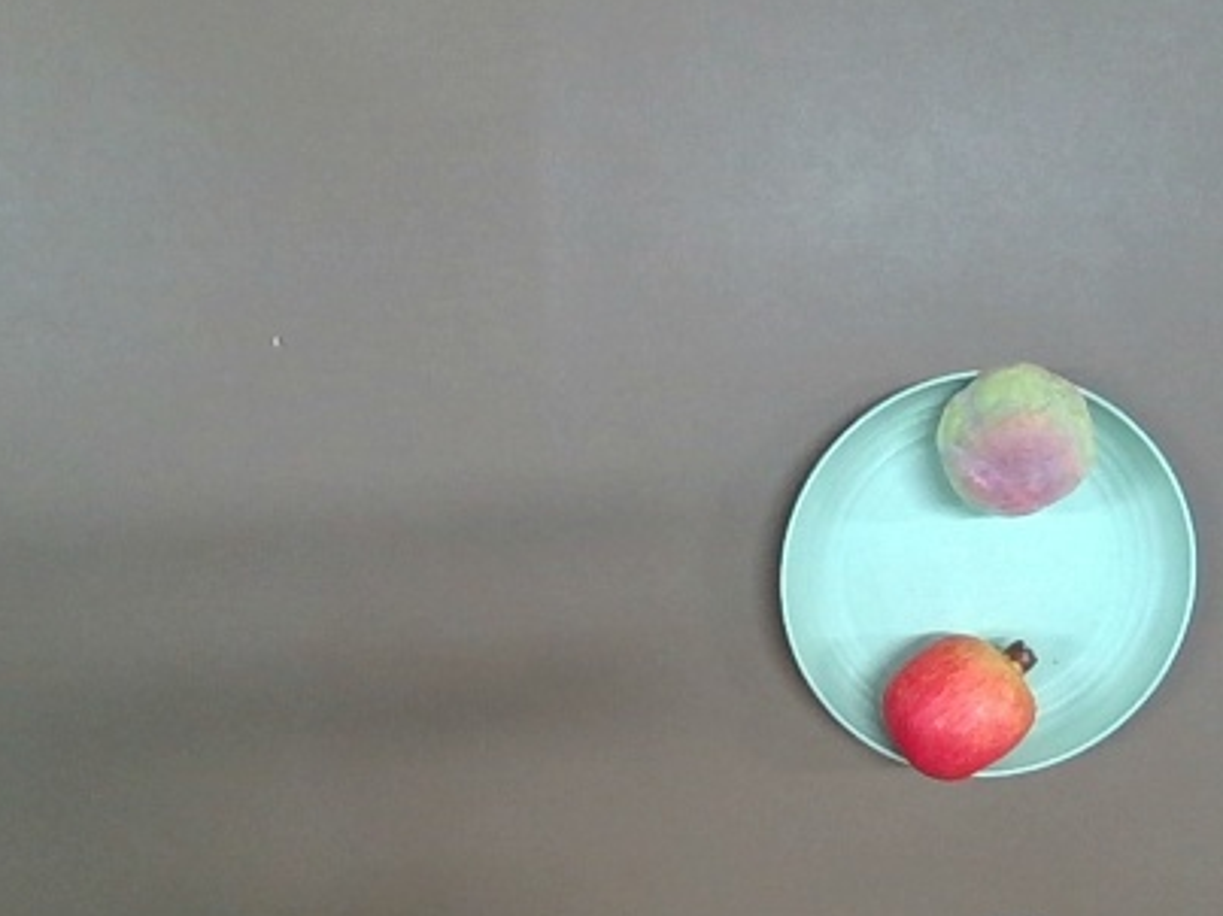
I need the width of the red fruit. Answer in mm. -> 79 mm
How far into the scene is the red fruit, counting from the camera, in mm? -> 606 mm
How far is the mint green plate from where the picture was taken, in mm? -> 647 mm
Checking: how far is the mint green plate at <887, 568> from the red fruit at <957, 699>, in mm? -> 83 mm
